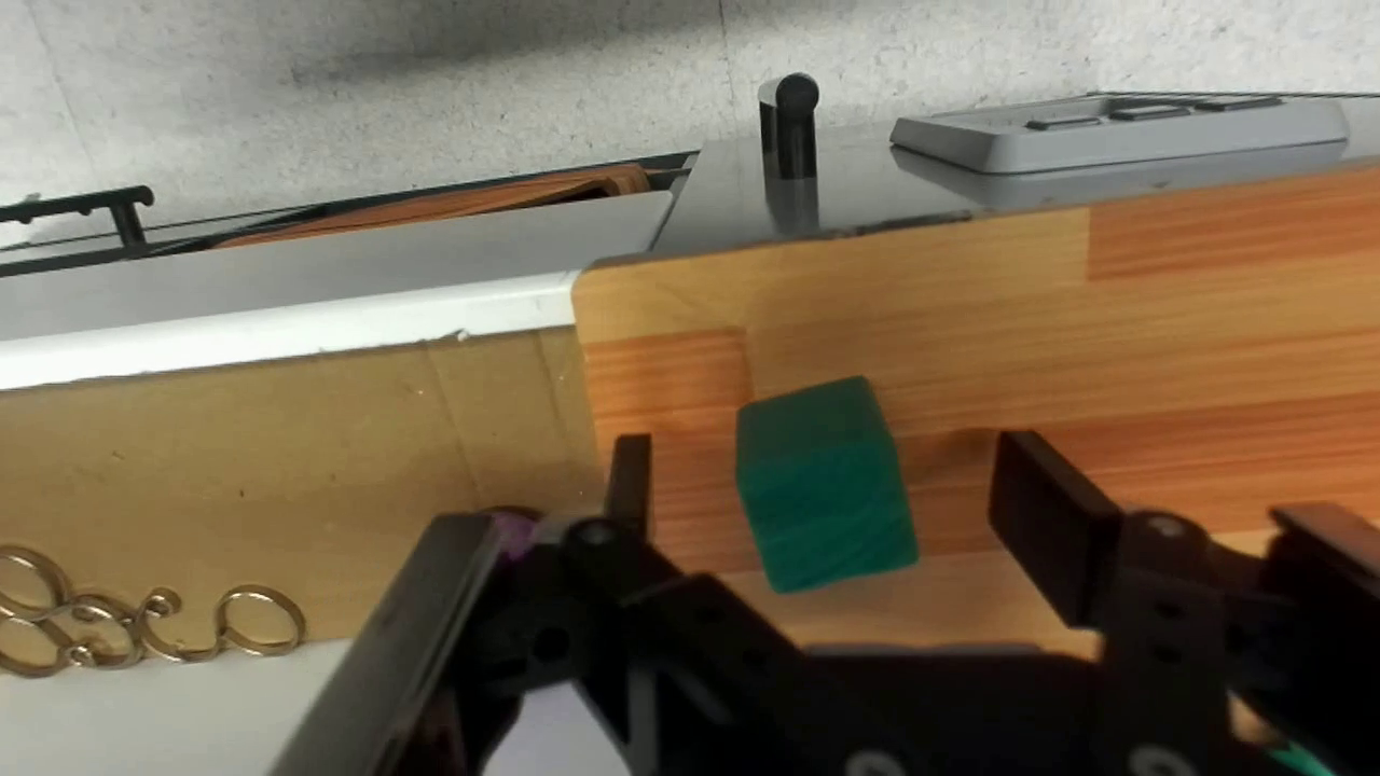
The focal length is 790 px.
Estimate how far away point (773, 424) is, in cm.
16.4
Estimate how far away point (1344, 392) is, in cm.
16.6
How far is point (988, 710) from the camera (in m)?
0.09
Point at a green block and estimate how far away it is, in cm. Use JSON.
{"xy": [822, 488], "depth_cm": 14.9}
